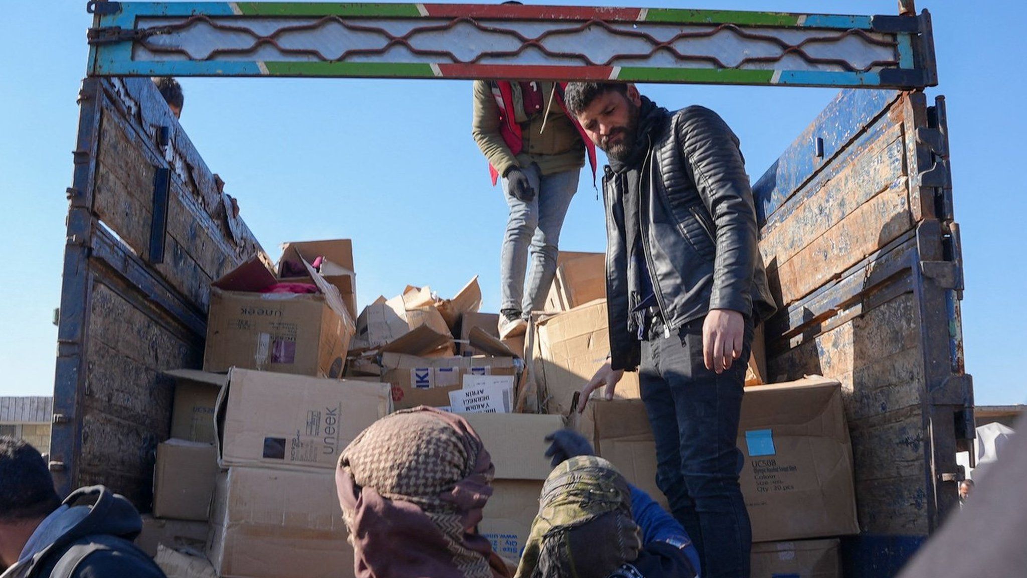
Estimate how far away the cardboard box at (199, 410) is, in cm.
342.8
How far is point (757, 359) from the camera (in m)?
3.768
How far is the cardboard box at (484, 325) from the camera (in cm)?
457.4
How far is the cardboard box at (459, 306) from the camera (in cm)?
475.4
